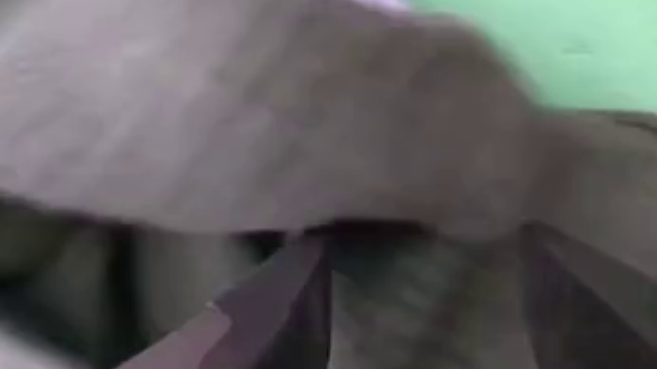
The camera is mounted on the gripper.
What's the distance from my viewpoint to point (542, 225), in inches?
Approx. 4.0 in.

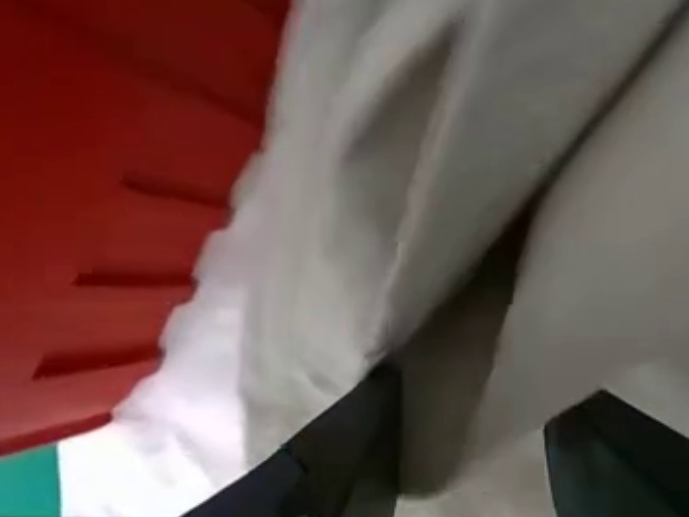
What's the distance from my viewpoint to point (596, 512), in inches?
Approx. 3.0 in.

